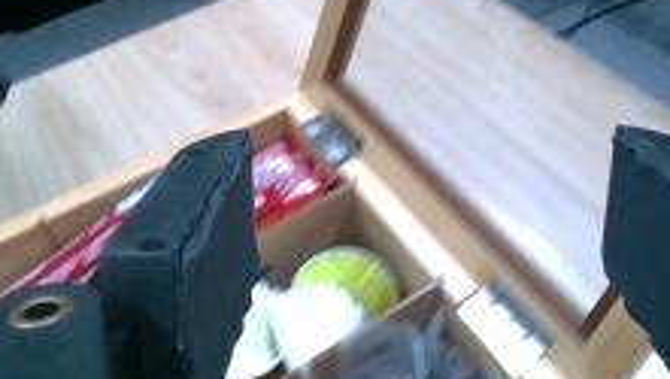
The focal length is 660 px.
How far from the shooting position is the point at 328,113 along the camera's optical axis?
1.168 feet

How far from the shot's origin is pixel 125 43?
21.22 inches

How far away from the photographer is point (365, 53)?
1.136 ft

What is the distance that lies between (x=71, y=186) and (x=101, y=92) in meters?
0.09

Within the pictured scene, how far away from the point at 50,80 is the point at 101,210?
0.23 metres

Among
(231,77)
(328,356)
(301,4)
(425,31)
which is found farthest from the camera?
(301,4)

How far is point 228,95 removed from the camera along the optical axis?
48.9 centimetres

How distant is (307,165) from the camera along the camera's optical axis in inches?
14.16

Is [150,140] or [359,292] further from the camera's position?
[150,140]

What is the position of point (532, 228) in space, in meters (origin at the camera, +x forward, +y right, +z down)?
(0.279, 0.084, 0.017)

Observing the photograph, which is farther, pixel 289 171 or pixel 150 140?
pixel 150 140

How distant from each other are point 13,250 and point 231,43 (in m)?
0.26

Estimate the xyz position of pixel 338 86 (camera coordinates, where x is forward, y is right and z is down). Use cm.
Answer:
(35.5, 0.2, -5.6)

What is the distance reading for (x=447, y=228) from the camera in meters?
0.30

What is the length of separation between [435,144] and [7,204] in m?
0.29

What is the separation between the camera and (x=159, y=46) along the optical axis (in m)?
0.53

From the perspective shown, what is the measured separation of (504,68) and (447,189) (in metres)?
0.06

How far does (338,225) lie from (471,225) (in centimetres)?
7.5

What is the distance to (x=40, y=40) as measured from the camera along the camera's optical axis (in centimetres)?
148.3

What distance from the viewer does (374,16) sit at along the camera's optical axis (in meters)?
0.34

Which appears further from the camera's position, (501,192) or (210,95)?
(210,95)

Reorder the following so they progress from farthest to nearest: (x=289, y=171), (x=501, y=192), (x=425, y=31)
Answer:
1. (x=289, y=171)
2. (x=425, y=31)
3. (x=501, y=192)

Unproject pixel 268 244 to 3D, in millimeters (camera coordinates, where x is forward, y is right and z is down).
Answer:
(319, -31, 25)
